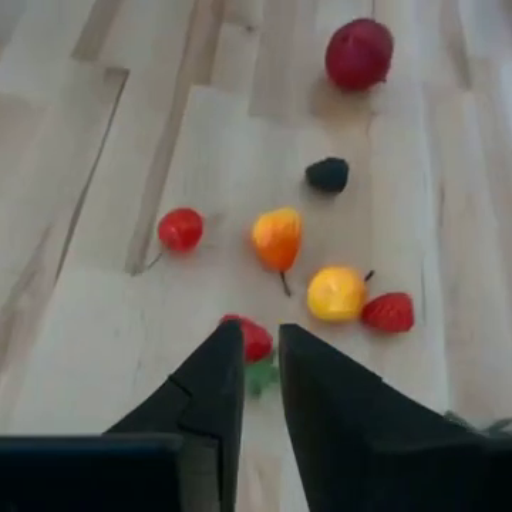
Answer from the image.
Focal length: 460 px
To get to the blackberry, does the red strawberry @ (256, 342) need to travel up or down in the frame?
up
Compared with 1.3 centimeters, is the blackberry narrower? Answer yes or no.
no
